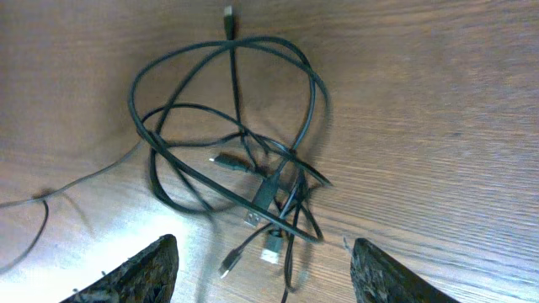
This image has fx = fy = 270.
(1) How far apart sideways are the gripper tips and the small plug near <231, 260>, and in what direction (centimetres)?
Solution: left: 3.6
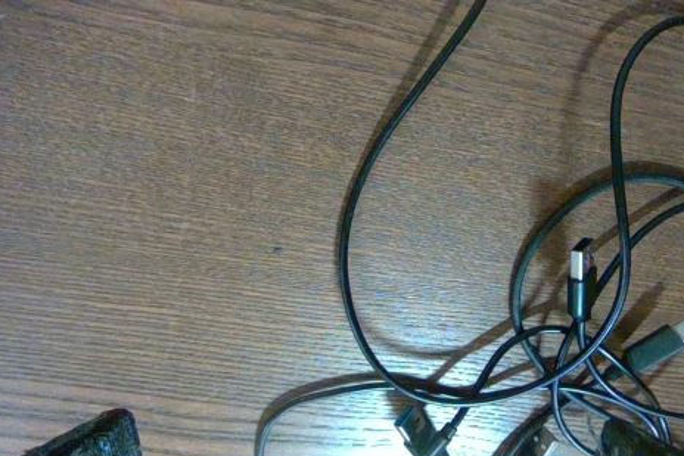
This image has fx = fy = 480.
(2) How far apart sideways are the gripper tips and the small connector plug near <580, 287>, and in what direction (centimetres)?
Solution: right: 8.5
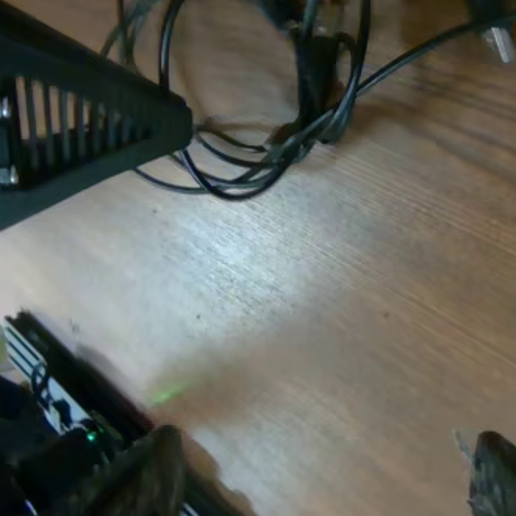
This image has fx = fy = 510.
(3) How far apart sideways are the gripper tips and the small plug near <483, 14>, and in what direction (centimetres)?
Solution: right: 5.6
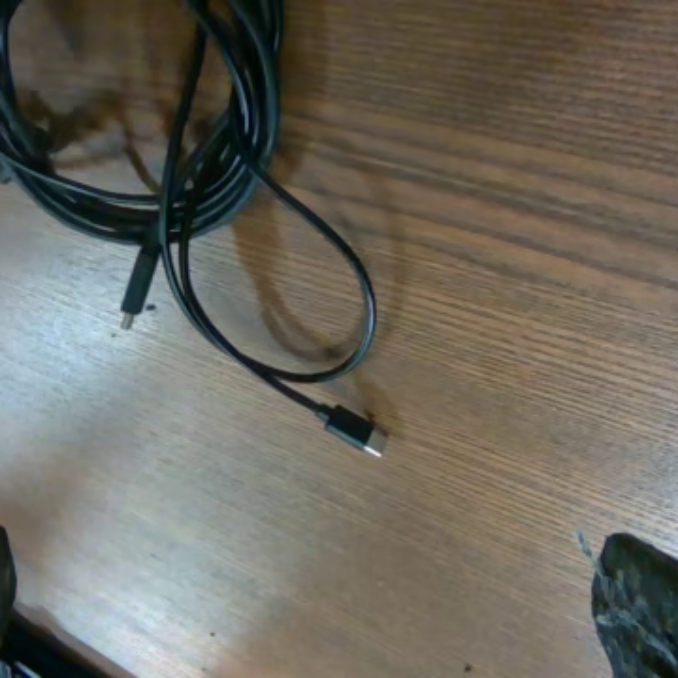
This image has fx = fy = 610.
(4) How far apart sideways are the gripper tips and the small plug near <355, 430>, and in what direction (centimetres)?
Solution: right: 1.6
